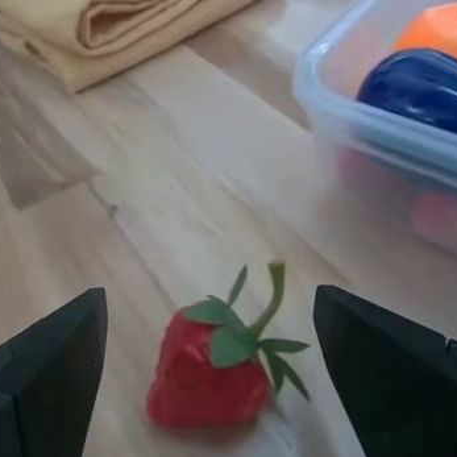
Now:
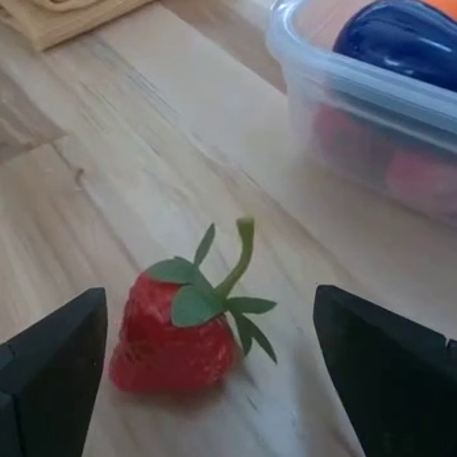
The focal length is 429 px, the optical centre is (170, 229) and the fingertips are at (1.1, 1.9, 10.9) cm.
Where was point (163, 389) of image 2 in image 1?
[200, 426]
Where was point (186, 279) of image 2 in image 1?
[221, 321]
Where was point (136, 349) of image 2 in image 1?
[173, 386]
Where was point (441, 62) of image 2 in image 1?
out of view
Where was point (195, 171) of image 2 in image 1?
[223, 208]
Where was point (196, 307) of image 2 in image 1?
[232, 348]
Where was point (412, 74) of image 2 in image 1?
[433, 122]
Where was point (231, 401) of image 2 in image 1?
[265, 437]
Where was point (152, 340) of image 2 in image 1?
[188, 378]
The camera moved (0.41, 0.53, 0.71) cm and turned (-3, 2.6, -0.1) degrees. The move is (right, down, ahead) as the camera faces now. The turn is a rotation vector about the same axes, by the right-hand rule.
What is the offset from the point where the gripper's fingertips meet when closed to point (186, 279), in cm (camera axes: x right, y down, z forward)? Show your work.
Same point in image 1: (221, 321)
Lens distortion: small
Without the rotation = (221, 321) rotated by (3, -2.6, 0.1) degrees = (201, 297)
Parallax in y = 297 − 279 = 18 px
Pixels from centre = 297 − 229 = 68 px
Depth = (focal length × move down − pixels from centre × move ahead) / parallax = (429 × 0.53 − 68 × 0.71) / 18 = (227.37 − 48.28) / 18 = 179.09 / 18 = 9.9 cm
Right of the camera = (x − centre x) × depth / focal length = (186 − 170) × 9.9 / 429 = 0.4 cm
Down from the camera = (y − centre y) × depth / focal length = (279 − 229) × 9.9 / 429 = 1.2 cm
From the fingertips = (right, down, depth) − fingertips = (0.4, 1.2, 9.9) − (1.1, 1.9, 10.9) = (-0.7, -0.7, -1.0) cm
Is that point where the fingertips would close? yes
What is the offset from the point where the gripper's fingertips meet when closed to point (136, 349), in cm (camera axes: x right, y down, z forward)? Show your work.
Same point in image 1: (173, 386)
Lens distortion: small
Without the rotation = (173, 386) rotated by (3, -2.6, 0.1) degrees = (153, 361)
Parallax in x = 153 − 136 = 17 px
Pixels from centre = 153 − 170 = -17 px
Depth = (focal length × move right − pixels from centre × move ahead) / parallax = (429 × 0.41 − (-17) × 0.71) / 17 = (175.89 − (-12.07)) / 17 = 187.96 / 17 = 11.1 cm
Right of the camera = (x − centre x) × depth / focal length = (136 − 170) × 11.1 / 429 = -0.9 cm
Down from the camera = (y − centre y) × depth / focal length = (349 − 229) × 11.1 / 429 = 3.1 cm
From the fingertips = (right, down, depth) − fingertips = (-0.9, 3.1, 11.1) − (1.1, 1.9, 10.9) = (-2.0, 1.2, 0.2) cm
Is that point where the fingertips would close? maybe
